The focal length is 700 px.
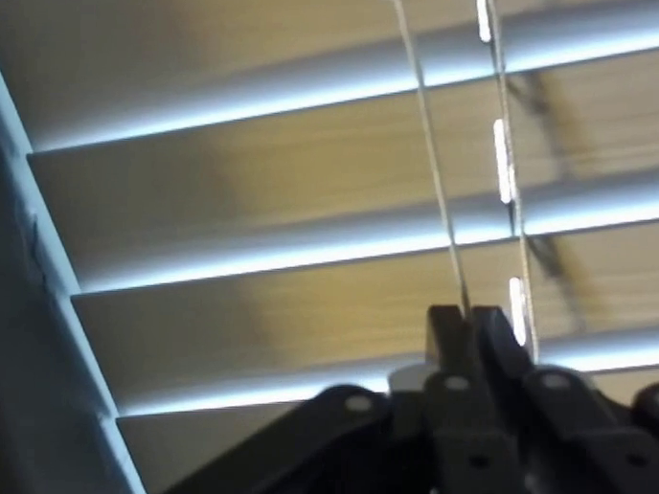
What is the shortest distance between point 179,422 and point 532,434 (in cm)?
15.5

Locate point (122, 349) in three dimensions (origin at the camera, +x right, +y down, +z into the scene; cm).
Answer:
(-7.0, 3.5, 23.8)

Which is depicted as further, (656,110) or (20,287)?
(20,287)

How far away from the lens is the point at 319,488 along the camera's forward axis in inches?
4.17

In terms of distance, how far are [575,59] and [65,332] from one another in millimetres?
179

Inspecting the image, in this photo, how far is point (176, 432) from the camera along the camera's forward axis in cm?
24.5

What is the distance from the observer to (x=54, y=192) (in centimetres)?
22.4

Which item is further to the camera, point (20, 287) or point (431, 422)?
point (20, 287)

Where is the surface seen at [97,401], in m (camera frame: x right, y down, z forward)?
(-0.080, 0.054, 0.245)

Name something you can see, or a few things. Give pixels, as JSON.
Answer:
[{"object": "string", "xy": [511, 168]}]

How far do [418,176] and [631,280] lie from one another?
6.9 cm

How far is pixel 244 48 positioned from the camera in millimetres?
200

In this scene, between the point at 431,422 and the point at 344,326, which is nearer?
the point at 431,422

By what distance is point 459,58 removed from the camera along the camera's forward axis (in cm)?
19.0

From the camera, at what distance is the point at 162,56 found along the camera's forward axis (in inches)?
8.08

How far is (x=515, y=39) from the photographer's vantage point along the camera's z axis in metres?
0.19

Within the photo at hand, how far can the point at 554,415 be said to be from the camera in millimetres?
116

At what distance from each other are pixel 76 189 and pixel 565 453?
0.562ft
